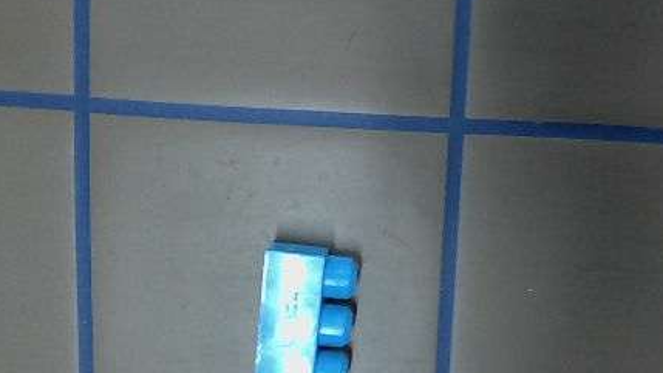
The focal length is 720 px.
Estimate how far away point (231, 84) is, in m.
0.457
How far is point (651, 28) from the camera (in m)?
0.452
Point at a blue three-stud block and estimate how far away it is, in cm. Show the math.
Position in the image: (303, 328)
Edge pixels: (260, 318), (350, 327)
Span in pixels = sqrt((350 - 260)**2 + (327 - 318)**2) = 90 px
Physical span ~ 5.7 cm
Depth = focal length * physical span / span in pixels = 720 * 5.7 / 90 = 45.6 cm
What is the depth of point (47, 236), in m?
0.472
